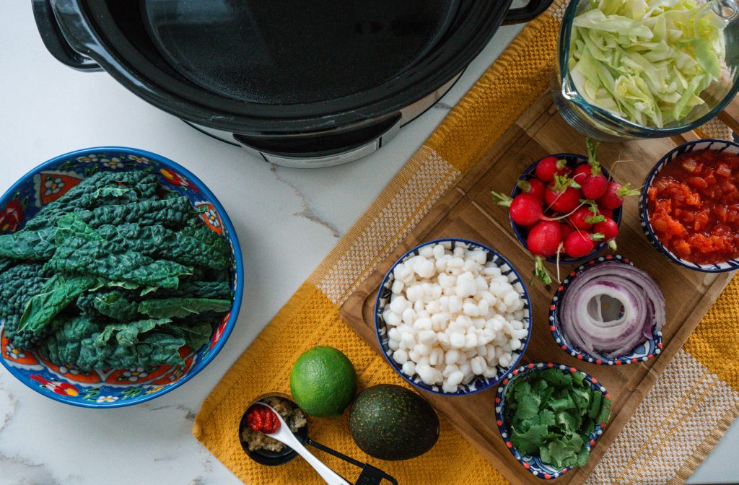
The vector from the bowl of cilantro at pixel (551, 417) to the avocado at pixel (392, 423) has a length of 14.5 centimeters.
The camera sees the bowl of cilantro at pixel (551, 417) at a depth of 75.3 centimeters.
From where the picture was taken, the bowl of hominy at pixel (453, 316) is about 75.3 centimeters away.
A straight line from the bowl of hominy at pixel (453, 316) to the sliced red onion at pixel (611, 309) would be 16.0 centimeters long.
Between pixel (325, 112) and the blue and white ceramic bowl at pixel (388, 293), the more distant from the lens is the blue and white ceramic bowl at pixel (388, 293).
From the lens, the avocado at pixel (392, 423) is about 74.3 centimeters away.
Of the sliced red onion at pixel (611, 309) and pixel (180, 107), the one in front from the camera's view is pixel (180, 107).
